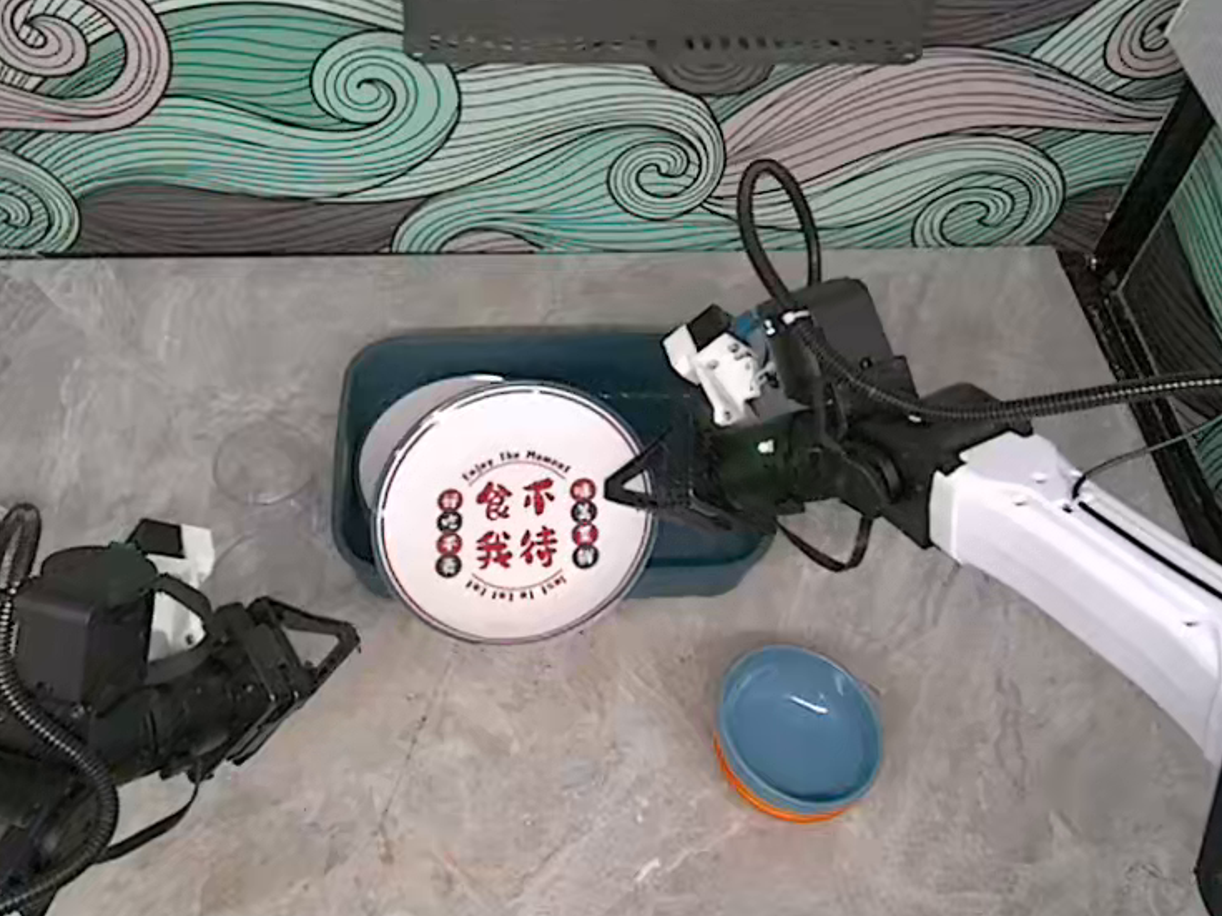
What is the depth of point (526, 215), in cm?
125.2
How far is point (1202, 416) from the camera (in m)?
1.155
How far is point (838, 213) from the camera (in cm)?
125.4
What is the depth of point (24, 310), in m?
1.202
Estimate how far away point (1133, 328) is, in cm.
126.6
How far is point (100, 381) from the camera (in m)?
1.149
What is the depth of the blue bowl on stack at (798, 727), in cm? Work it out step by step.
Edges: (718, 687), (877, 767)
True size ≈ 12.0 cm
Size in the image = √((877 - 718)² + (767 - 687)²) = 178 px
Focal length ≈ 1210 px
Depth = focal length × true size / size in the image = 1210 × 12.0 / 178 = 81.6 cm
